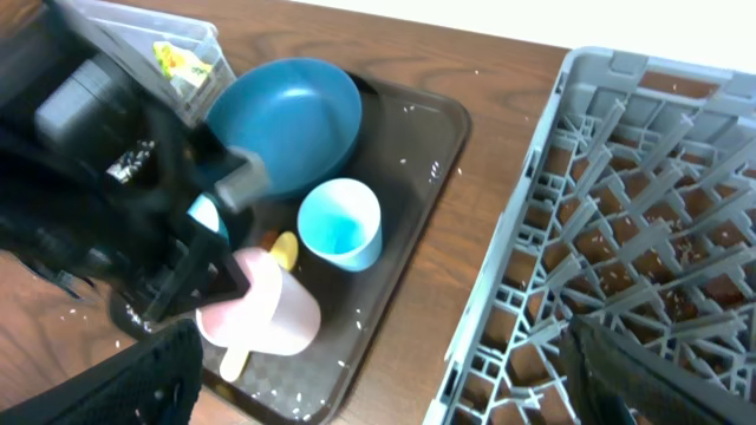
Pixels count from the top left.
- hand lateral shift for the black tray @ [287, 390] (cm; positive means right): -8.5
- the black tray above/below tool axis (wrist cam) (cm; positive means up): -24.0
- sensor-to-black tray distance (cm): 36.9
